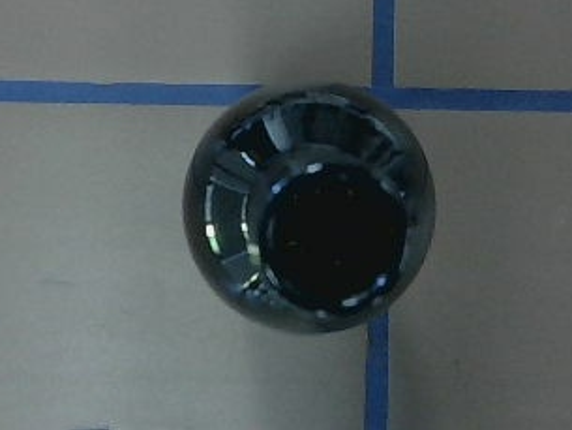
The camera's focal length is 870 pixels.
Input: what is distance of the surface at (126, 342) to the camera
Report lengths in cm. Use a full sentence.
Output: The camera is separated from the surface at (126, 342) by 40 centimeters.
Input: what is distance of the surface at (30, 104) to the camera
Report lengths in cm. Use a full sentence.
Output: The camera is separated from the surface at (30, 104) by 40 centimeters.
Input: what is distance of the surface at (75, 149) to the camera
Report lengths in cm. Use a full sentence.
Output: The camera is separated from the surface at (75, 149) by 40 centimeters.
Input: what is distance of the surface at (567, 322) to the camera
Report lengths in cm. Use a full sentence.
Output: The camera is separated from the surface at (567, 322) by 40 centimeters.
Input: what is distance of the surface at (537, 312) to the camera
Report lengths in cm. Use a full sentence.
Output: The camera is separated from the surface at (537, 312) by 40 centimeters.
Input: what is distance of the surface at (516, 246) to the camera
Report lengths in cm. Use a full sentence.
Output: The camera is separated from the surface at (516, 246) by 40 centimeters.
